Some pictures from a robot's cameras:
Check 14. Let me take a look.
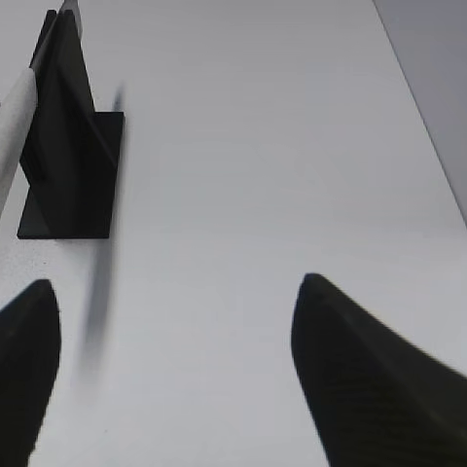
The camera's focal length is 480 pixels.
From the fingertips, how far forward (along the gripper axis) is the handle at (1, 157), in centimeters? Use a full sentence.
Depth-wise, along the approach, the handle at (1, 157) lies in front of the fingers by 15.6cm.

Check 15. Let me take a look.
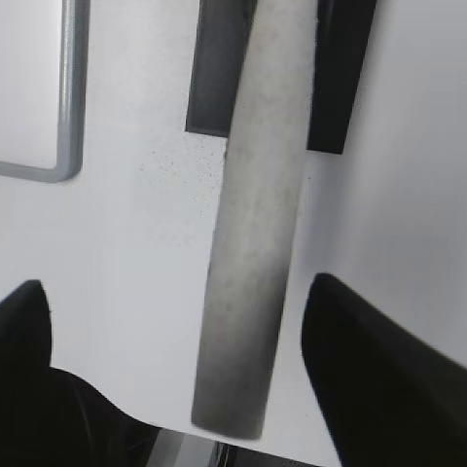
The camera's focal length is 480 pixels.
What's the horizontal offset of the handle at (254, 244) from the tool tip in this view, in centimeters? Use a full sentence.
The side offset from the fingertips to the handle at (254, 244) works out to 1.7cm to the right.

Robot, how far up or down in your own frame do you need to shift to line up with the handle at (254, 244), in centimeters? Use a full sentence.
In the gripper frame, the handle at (254, 244)'s up/down displacement from the approach line is 2.4cm up.

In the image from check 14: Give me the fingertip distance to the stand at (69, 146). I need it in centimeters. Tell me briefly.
Measured from the fingertips, the stand at (69, 146) is 29.3cm away.

